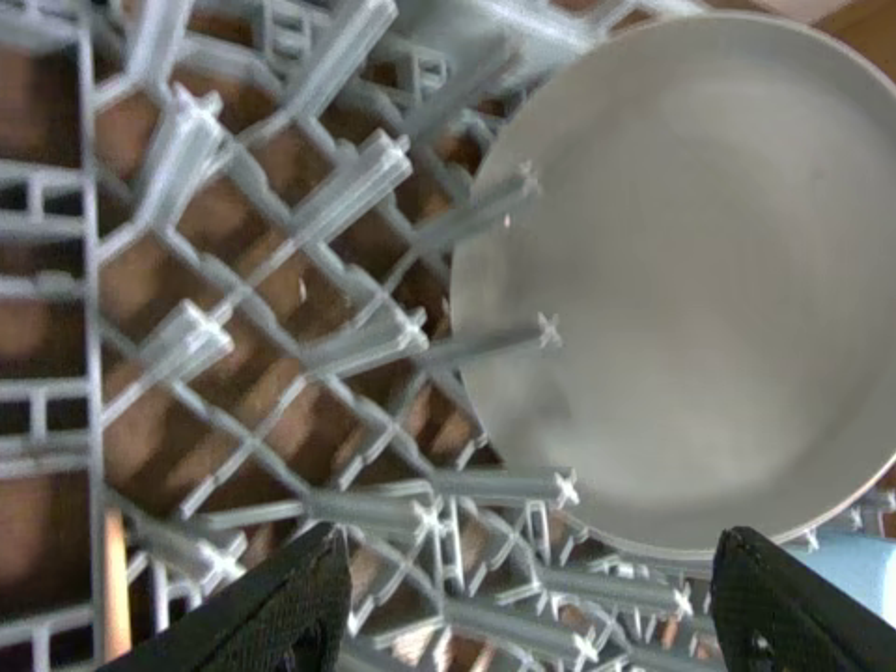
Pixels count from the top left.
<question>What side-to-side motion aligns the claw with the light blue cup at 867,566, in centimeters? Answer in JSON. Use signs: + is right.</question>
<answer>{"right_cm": 18.0}</answer>
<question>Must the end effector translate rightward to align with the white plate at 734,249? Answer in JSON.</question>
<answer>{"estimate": true}</answer>
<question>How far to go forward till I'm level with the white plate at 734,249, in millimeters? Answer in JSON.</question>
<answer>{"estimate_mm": 163}</answer>
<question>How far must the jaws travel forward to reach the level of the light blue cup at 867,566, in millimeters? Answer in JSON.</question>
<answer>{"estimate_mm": 173}</answer>
